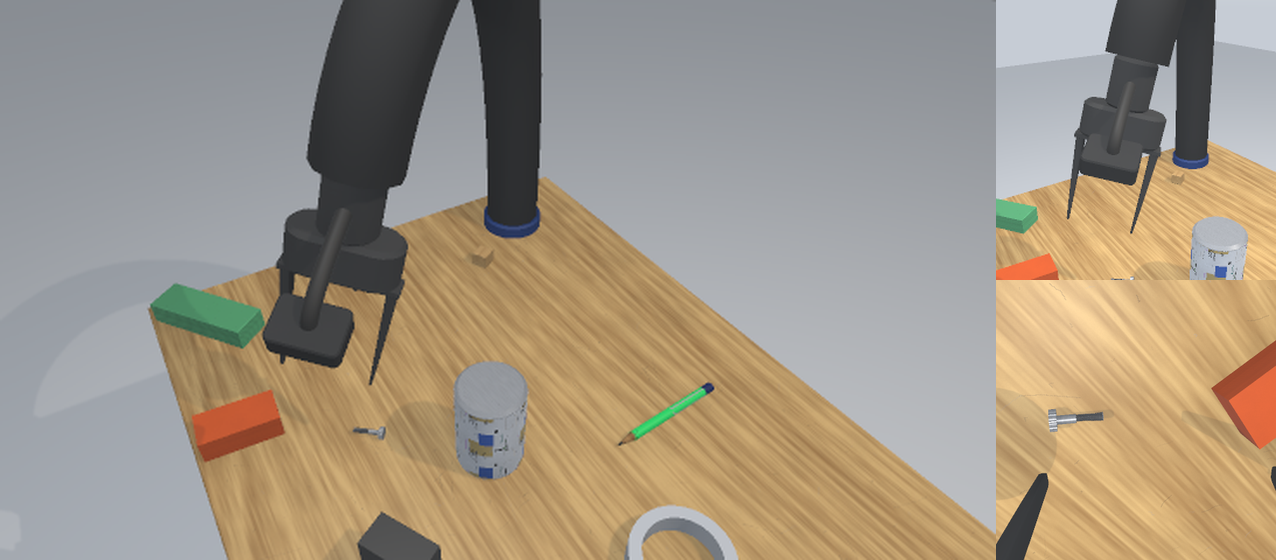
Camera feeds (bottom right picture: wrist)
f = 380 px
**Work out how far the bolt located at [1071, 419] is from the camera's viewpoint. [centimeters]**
about 24.3 centimeters

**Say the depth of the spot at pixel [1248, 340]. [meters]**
about 0.259 meters

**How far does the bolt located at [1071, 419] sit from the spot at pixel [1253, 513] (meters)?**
about 0.169 meters

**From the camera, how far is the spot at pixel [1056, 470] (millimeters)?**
about 264 millimeters

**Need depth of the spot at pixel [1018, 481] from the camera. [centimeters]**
about 26.1 centimeters

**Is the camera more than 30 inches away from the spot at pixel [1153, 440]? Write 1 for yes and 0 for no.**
0

